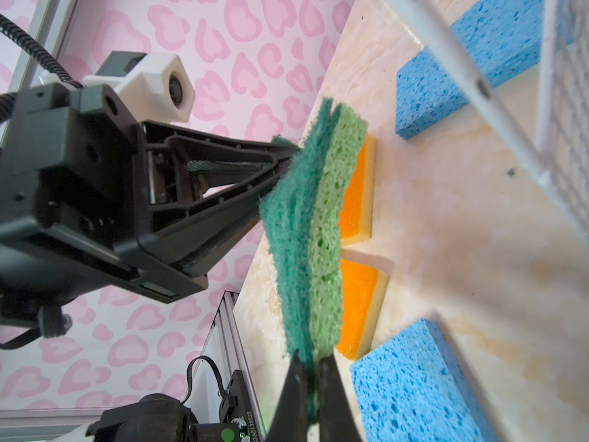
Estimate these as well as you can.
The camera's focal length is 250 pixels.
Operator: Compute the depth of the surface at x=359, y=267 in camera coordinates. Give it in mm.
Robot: Its depth is about 208 mm.
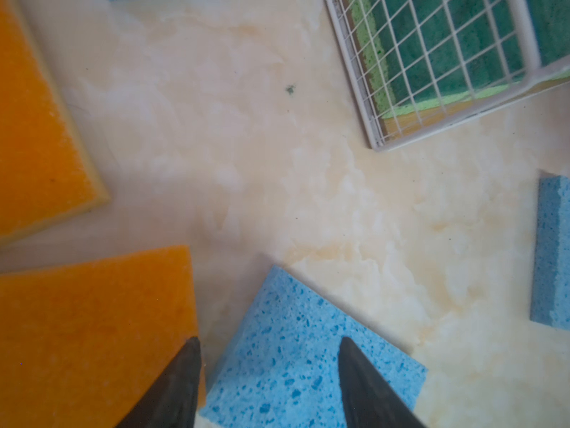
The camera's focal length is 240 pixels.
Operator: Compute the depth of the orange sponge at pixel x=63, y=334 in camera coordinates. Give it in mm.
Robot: Its depth is about 88 mm.
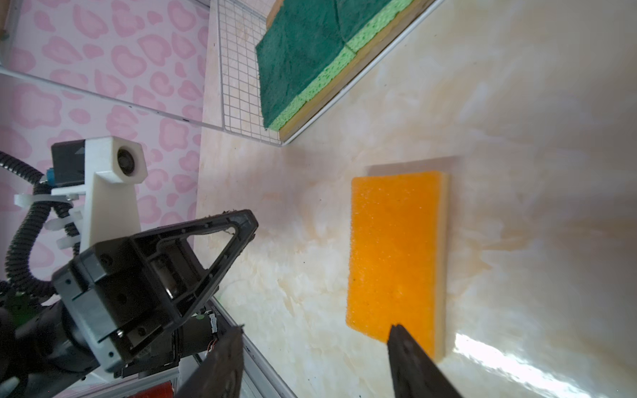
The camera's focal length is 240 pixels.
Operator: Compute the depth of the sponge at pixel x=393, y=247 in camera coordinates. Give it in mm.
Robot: Its depth is about 175 mm.
